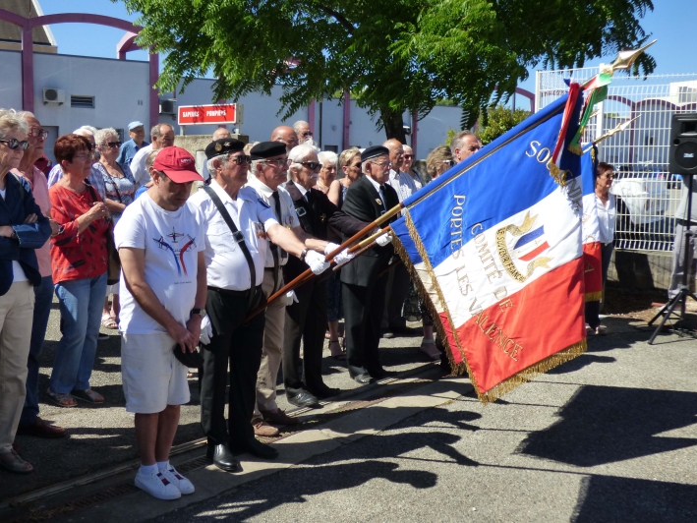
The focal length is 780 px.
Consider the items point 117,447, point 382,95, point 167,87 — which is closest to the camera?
point 117,447

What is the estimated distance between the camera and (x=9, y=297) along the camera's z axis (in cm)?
439

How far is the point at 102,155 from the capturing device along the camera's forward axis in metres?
7.30

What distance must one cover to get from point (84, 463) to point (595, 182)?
6.46m

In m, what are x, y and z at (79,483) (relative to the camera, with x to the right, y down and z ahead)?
(-1.54, 1.27, 4.48)

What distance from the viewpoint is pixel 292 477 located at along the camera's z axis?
468 centimetres

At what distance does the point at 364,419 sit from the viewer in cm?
577

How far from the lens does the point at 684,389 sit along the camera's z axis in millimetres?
6861

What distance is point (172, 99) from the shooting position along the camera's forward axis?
31618 millimetres

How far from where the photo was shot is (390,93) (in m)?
9.70

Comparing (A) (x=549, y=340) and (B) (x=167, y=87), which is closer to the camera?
(A) (x=549, y=340)

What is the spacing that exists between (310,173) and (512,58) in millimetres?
3768

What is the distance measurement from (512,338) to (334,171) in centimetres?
317

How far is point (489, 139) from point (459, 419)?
16357 mm

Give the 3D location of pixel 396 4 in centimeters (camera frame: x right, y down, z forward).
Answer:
(59, -317, 965)

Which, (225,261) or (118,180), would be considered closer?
(225,261)

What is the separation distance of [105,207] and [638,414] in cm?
434

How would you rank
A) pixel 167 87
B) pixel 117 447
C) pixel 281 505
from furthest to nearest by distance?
pixel 167 87 → pixel 117 447 → pixel 281 505

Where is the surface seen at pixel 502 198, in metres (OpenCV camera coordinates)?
(0.97, -0.40, 4.93)

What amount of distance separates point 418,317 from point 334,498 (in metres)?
5.08

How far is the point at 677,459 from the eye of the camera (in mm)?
5132

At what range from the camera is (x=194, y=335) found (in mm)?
4212
